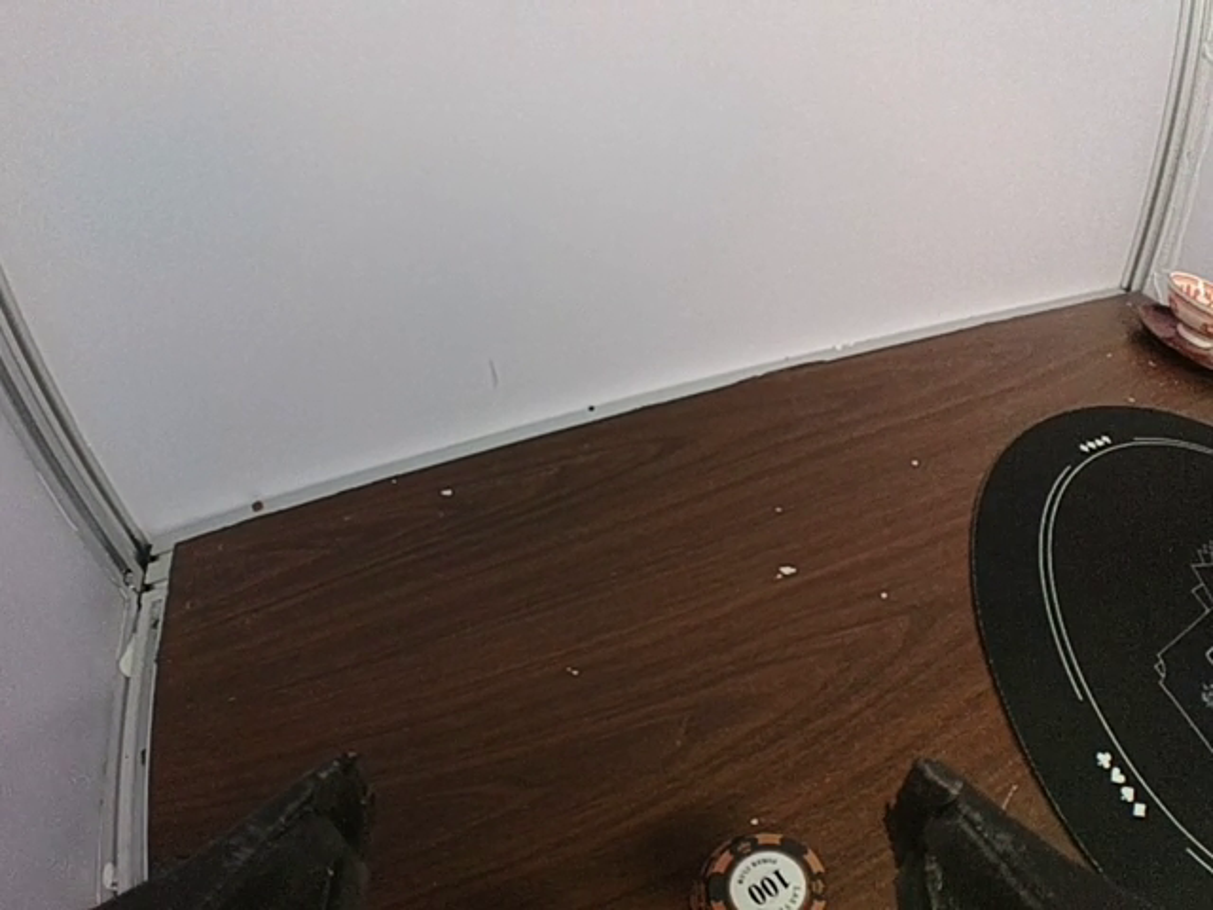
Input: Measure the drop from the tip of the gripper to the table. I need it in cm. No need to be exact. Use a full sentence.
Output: The fingertips are 16 centimeters off the table.
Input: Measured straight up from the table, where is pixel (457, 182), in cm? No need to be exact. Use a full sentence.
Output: Pixel (457, 182) is 18 centimeters above the table.
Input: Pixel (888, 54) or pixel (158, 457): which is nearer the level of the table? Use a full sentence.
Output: Of pixel (888, 54) and pixel (158, 457), pixel (158, 457) is lower.
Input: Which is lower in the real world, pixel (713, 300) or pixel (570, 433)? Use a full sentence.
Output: The one that's lower is pixel (570, 433).
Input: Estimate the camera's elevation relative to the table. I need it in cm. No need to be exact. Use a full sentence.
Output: The camera is 26 centimeters above the table.
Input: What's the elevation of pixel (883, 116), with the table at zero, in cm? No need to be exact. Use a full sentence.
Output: Relative to the table, the height of pixel (883, 116) is 20 centimeters.
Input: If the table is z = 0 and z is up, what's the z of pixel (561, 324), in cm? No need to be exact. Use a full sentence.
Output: Relative to the table, the height of pixel (561, 324) is 6 centimeters.
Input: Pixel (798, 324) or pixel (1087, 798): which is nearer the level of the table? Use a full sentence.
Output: The one that's lower is pixel (1087, 798).
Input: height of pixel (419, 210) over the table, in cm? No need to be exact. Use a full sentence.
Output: Relative to the table, the height of pixel (419, 210) is 16 centimeters.
